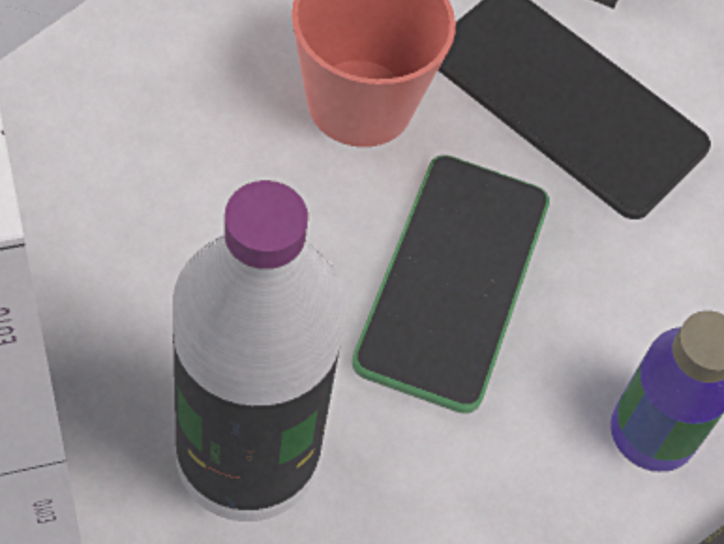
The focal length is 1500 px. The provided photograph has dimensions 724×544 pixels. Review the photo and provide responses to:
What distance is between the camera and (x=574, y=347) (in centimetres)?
77.5

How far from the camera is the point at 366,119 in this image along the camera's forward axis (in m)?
0.79

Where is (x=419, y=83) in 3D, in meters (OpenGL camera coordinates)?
(0.029, 0.097, -0.769)

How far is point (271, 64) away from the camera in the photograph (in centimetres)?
84.7

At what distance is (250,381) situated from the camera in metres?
0.58

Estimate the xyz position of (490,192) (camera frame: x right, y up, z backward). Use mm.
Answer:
(69, 43, -808)

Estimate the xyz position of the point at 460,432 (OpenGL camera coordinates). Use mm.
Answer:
(49, -80, -746)

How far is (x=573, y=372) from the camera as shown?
0.77 metres

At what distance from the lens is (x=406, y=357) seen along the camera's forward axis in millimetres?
754

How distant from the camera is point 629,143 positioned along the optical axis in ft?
2.73

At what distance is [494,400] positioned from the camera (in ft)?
2.48

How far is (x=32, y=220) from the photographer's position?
0.78 meters
